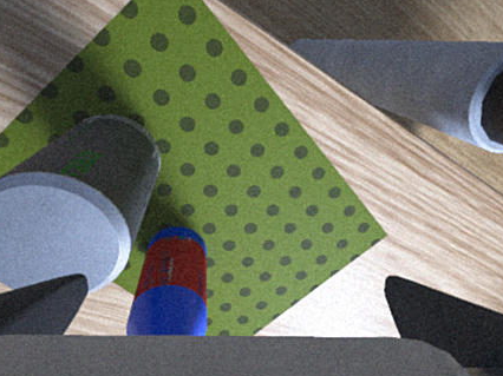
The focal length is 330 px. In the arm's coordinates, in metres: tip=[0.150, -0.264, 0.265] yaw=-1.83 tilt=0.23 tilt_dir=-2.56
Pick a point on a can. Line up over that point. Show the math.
Can: pixel (67, 206)
Spot straight below the gripper: (218, 135)
Gap right in the picture ≈ -0.066 m
Gap up in the picture ≈ 0.006 m, after correcting for the viewing angle (in raw pixels, the point is below the landing spot)
Picture right, in the arm's axes = (cos(yaw), sin(yaw)) = (cos(-1.83), sin(-1.83)) = (-0.256, -0.967)
Picture up, in the arm's axes = (-sin(yaw), cos(yaw)) = (0.967, -0.256)
Move = gap right × picture right + gap up × picture up = -0.066 × (-0.256, -0.967) + 0.006 × (0.967, -0.256) = (0.023, 0.062) m
New position = tip + move = (0.150, -0.264) + (0.023, 0.062) = (0.173, -0.202) m
Distance to move = √(0.023² + 0.062²) = 0.066 m
Lined up before moving (within 0.02 m)? 0.066 ≥ 0.02, so no
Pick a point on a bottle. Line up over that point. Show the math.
Bottle: pixel (171, 287)
Spot straight below the gripper: (218, 135)
Gap right in the picture ≈ -0.038 m
Gap up in the picture ≈ -0.079 m
Picture right, in the arm's axes = (cos(yaw), sin(yaw)) = (cos(-1.83), sin(-1.83)) = (-0.256, -0.967)
Picture up, in the arm's axes = (-sin(yaw), cos(yaw)) = (0.967, -0.256)
Move = gap right × picture right + gap up × picture up = -0.038 × (-0.256, -0.967) + (-0.079) × (0.967, -0.256) = (-0.067, 0.057) m
New position = tip + move = (0.150, -0.264) + (-0.067, 0.057) = (0.083, -0.207) m
Distance to move = √((-0.067)² + 0.057²) = 0.088 m
Lined up before moving (within 0.02 m)? 0.088 ≥ 0.02, so no
